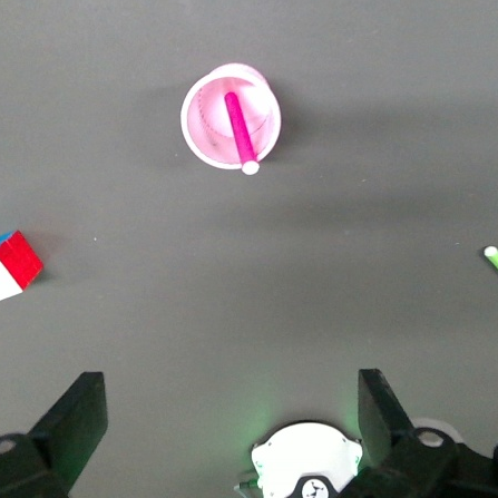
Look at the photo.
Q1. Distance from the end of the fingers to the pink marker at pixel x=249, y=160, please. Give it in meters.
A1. 0.263 m.

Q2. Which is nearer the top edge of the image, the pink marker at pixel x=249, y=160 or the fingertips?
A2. The pink marker at pixel x=249, y=160.

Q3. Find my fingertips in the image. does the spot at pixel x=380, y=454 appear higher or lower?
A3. Lower.

